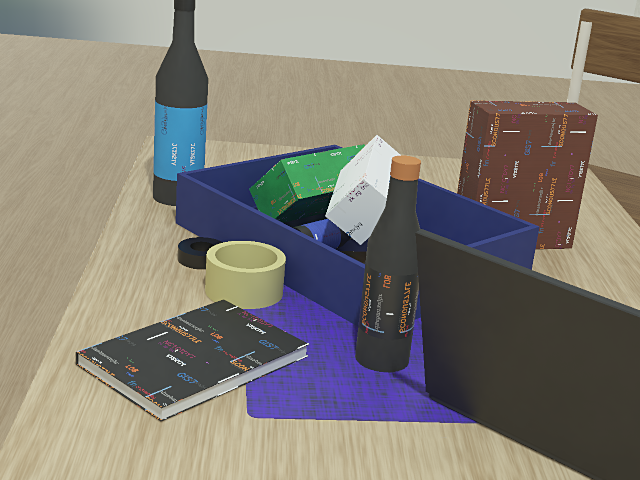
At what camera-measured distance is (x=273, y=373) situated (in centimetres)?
107.0

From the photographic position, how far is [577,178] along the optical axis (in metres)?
1.437

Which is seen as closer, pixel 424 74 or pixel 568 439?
pixel 568 439

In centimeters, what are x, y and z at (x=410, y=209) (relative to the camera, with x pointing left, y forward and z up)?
(-9.3, 104.0, 3.1)

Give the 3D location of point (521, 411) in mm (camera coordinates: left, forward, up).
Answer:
(-191, 960, -163)

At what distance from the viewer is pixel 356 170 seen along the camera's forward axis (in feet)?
4.305

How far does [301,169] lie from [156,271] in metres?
0.257

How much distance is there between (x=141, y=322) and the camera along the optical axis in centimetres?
115.4

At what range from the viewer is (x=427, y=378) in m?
1.033

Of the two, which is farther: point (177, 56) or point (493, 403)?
point (177, 56)

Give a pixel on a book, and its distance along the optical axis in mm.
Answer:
(191, 358), 1053 mm

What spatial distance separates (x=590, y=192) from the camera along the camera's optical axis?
1.733 metres

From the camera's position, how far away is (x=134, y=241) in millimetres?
1369

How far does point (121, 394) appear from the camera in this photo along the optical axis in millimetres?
1005

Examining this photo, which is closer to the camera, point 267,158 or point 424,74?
point 267,158

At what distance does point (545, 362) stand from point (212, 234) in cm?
59.7

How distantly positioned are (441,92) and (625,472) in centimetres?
444.1

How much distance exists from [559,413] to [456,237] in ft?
1.766
